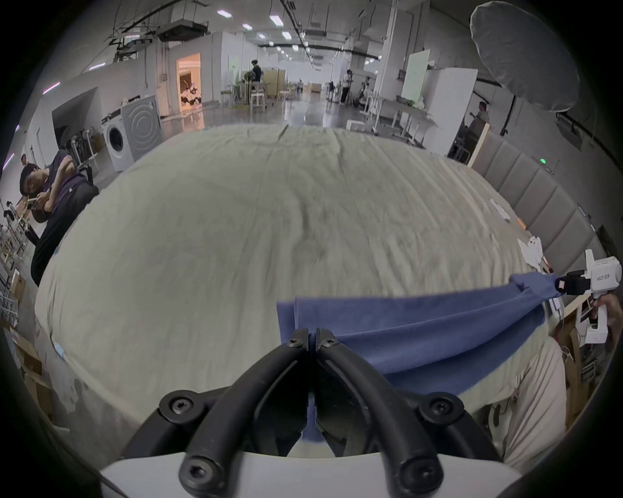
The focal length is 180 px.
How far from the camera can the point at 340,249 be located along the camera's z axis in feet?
0.957

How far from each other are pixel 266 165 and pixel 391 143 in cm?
72.4

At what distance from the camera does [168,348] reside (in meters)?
0.162

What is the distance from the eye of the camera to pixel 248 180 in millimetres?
403

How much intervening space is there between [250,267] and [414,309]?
0.239 m

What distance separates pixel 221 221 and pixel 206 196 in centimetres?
10.6

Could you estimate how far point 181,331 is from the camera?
18.0 centimetres

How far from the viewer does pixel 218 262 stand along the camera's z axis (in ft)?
0.826

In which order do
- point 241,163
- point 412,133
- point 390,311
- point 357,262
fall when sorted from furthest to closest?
point 412,133
point 241,163
point 357,262
point 390,311

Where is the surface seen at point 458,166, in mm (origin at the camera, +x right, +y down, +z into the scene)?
(932, -531, 847)

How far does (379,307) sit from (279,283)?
0.450 ft

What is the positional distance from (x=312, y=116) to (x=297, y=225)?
4187 mm

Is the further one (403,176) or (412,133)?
(412,133)

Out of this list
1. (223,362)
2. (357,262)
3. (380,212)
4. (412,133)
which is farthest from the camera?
(412,133)

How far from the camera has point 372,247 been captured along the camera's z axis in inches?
11.85

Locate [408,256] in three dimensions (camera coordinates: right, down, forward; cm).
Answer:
(17.1, 1.2, 29.8)

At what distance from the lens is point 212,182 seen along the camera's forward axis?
39.1cm

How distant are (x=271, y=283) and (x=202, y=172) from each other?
1.319 feet

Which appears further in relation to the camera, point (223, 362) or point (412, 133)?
point (412, 133)

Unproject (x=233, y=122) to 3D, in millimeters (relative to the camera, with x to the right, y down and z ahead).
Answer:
(-1514, -2481, 2829)

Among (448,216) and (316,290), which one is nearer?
(316,290)

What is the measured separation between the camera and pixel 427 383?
15.1 centimetres

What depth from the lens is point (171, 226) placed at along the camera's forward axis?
0.941 ft
